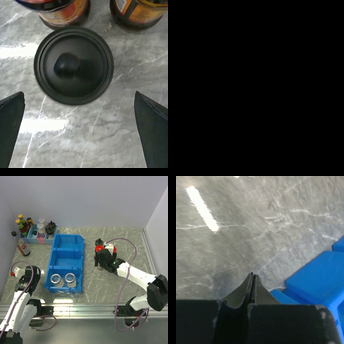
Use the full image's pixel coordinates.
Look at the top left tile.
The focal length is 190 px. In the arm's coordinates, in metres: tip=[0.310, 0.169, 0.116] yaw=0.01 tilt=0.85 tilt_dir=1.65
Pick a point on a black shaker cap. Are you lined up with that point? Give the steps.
Black shaker cap: at (73, 65)
Spot straight below the gripper: (78, 97)
Error right in the picture ≈ 0.003 m
Error up in the picture ≈ 0.024 m
Picture right, in the arm's axes = (cos(yaw), sin(yaw)) = (cos(0.01), sin(0.01)) = (1.000, 0.010)
Picture up, in the arm's axes = (-sin(yaw), cos(yaw)) = (-0.010, 1.000)
Move = error right × picture right + error up × picture up = 0.003 × (1.000, 0.010) + 0.024 × (-0.010, 1.000) = (0.003, 0.024) m
New position = tip + move = (0.310, 0.169) + (0.003, 0.024) = (0.313, 0.193) m
Distance to move = √(0.003² + 0.024²) = 0.024 m
Lined up (within 0.02 m)? 0.024 ≥ 0.02, so no
